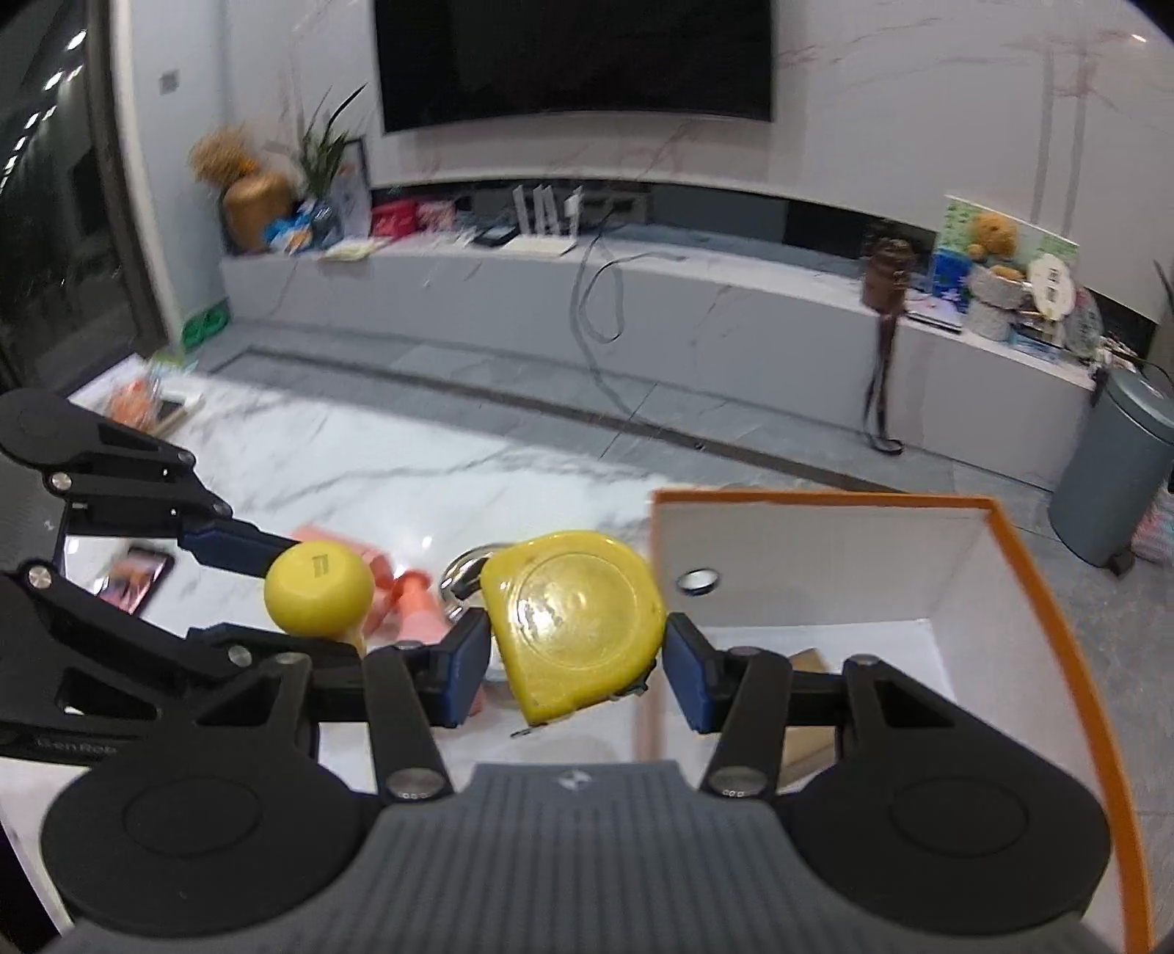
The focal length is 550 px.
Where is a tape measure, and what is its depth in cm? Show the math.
Location: (577, 624)
Opposite edges: (497, 643), (659, 594)
Size in pixels = √((659 − 497)² + (643 − 594)²) = 169 px
True size ≈ 4.3 cm
Depth = focal length × true size ÷ size in pixels = 550 × 4.3 ÷ 169 = 14.0 cm
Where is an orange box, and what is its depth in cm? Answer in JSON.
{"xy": [808, 500], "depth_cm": 26.9}
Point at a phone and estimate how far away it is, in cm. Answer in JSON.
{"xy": [136, 577], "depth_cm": 37.0}
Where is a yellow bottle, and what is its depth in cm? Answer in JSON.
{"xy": [320, 588], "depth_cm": 14.8}
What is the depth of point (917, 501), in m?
0.264
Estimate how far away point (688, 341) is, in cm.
130.9
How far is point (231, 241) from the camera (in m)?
2.028
